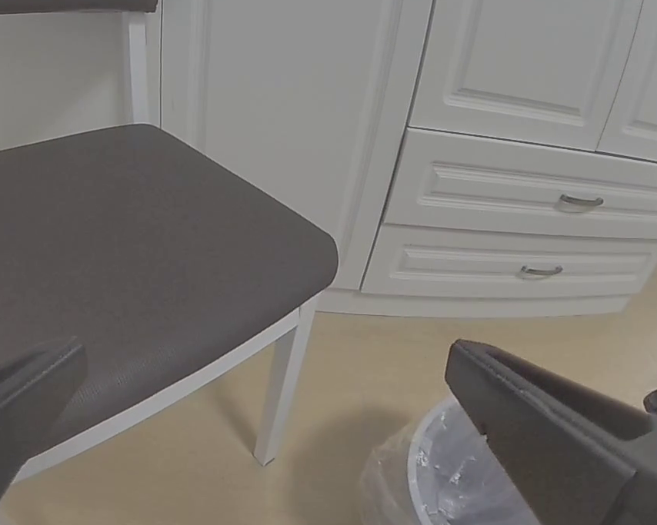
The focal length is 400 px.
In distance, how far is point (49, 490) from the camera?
484 millimetres

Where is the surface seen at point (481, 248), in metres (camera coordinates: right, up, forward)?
(0.311, 0.019, 0.810)

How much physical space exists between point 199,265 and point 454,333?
749mm

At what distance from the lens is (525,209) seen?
745 mm

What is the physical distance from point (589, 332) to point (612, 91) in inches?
24.44

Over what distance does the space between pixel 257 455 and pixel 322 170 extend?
1.533 feet

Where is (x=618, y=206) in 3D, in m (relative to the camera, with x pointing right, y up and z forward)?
(0.619, 0.083, 0.768)

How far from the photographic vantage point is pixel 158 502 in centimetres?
53.0

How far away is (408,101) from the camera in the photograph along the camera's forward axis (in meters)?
0.594

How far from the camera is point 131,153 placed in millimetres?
419

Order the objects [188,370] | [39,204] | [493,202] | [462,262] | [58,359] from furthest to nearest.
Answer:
[462,262] → [493,202] → [39,204] → [188,370] → [58,359]

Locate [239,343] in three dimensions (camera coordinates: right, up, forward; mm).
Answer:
(-60, -58, 280)

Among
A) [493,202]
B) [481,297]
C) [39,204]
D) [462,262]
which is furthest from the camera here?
[481,297]

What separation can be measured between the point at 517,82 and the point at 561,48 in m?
0.098

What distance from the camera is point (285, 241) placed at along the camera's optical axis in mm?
349

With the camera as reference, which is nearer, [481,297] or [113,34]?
[113,34]

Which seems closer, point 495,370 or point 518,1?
point 495,370

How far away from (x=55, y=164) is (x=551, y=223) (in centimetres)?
85.3

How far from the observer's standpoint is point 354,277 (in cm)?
82.7

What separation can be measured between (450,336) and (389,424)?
0.919 feet

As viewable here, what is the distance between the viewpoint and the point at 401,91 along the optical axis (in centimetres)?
58.1

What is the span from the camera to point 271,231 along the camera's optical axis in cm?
35.6

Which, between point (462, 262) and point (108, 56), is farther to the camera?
point (462, 262)
